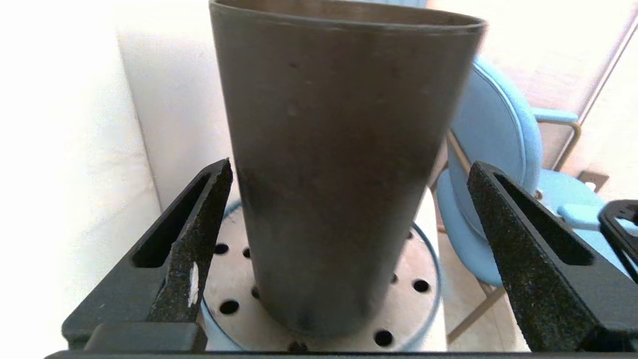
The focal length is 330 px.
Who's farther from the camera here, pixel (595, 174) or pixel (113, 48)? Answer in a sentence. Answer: Comparing pixel (113, 48) and pixel (595, 174), the more distant object is pixel (595, 174).
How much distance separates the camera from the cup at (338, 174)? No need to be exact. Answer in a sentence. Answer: Measured from the camera, the cup at (338, 174) is 93 mm away.
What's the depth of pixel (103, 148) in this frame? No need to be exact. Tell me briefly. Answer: Pixel (103, 148) lies at roughly 111 mm from the camera.
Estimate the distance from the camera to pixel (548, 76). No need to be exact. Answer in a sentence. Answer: The estimated depth of pixel (548, 76) from the camera is 1032 mm.
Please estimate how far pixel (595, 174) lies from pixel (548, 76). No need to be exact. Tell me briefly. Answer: The 3D distance between pixel (595, 174) and pixel (548, 76) comes to 416 mm.
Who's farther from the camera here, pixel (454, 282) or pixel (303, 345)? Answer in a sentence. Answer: Of pixel (454, 282) and pixel (303, 345), the one sitting further away is pixel (454, 282).
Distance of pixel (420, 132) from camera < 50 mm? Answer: No
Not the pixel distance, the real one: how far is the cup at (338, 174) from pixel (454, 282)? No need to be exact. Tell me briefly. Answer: Straight-line distance, the cup at (338, 174) to pixel (454, 282): 1209 mm.
